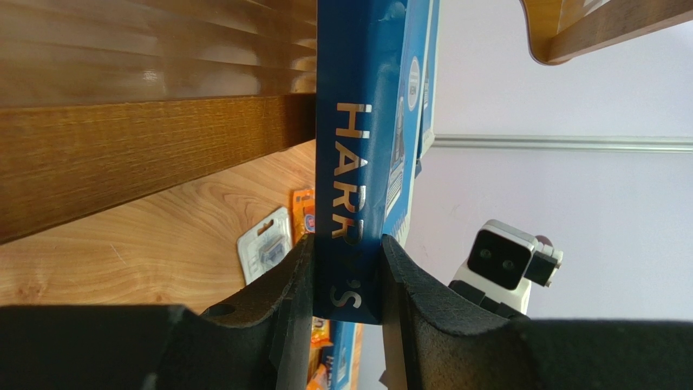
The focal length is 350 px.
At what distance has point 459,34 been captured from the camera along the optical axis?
783mm

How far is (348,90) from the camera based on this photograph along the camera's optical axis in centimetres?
10.9

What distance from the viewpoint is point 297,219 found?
1.577 feet

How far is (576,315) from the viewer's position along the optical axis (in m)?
0.83

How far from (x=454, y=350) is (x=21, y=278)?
0.784 ft

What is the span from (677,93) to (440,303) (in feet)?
3.25

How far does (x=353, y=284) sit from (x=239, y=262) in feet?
0.91

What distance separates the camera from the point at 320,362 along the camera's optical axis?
624 millimetres

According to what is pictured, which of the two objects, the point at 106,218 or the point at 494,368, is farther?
the point at 106,218

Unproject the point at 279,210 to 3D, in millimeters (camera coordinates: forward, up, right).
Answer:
(443, -15, -91)

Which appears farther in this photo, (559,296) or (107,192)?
(559,296)

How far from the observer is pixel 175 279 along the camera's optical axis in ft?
0.96

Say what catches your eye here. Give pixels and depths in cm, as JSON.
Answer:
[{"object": "blue box", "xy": [366, 122], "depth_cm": 11.0}]

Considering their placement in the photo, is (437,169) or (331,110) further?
(437,169)

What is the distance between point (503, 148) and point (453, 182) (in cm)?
16.0

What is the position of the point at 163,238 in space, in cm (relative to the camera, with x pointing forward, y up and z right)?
(27.7, -3.1, -14.9)

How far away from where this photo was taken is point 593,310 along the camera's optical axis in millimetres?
819

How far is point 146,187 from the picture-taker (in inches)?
2.89
